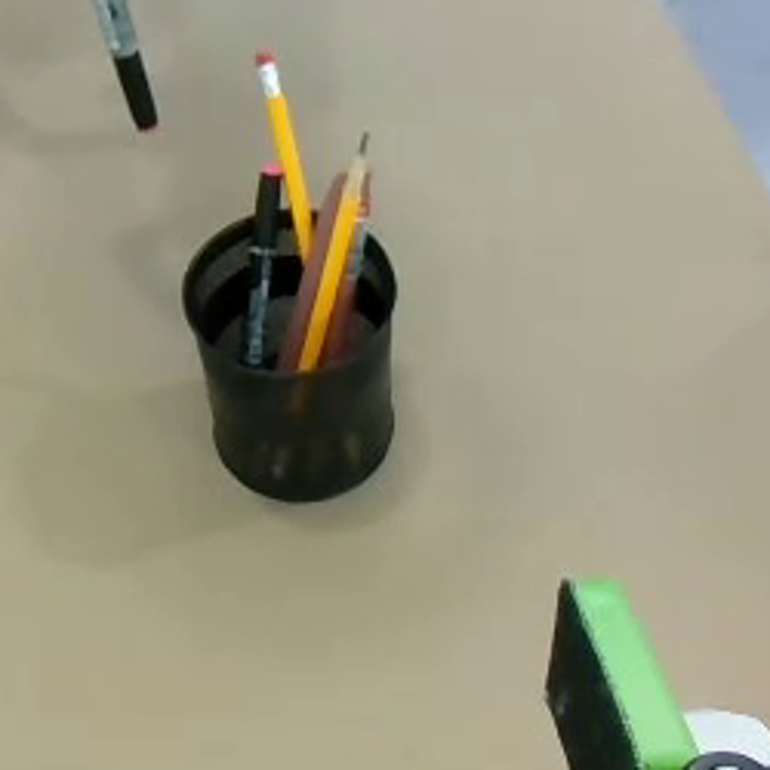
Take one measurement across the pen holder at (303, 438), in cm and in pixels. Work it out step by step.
Actual size ≈ 12.1 cm
Opposite edges: (289, 214), (289, 500)
Size in the image = 500 − 214 = 286 px
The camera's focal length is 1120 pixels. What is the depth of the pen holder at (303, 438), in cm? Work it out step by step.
Depth = focal length × actual size ÷ size in the image = 1120 × 12.1 ÷ 286 = 47.4 cm
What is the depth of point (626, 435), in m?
0.482
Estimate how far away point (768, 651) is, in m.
0.410
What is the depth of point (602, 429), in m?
0.485
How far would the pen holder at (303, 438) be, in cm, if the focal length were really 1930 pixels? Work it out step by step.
Depth = focal length × actual size ÷ size in the image = 1930 × 12.1 ÷ 286 = 81.7 cm
